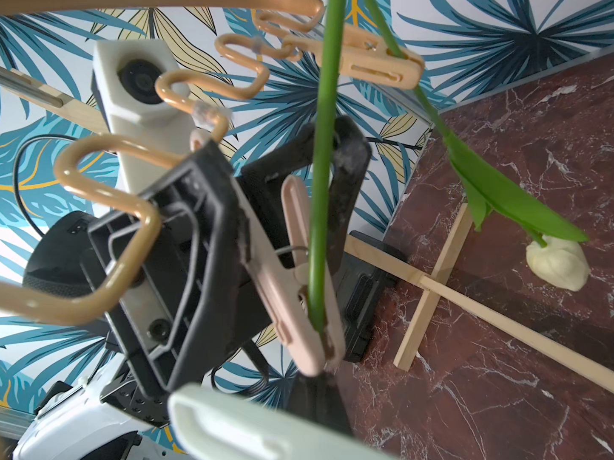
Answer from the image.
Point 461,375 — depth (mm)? That's 384 millimetres.
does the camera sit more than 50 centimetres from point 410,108 Yes.
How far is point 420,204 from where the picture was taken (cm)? Close to 61.3 centimetres.
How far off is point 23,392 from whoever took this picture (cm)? It's 63.5 centimetres away.
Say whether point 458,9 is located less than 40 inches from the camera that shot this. Yes.
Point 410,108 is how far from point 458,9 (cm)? About 28.7 centimetres.
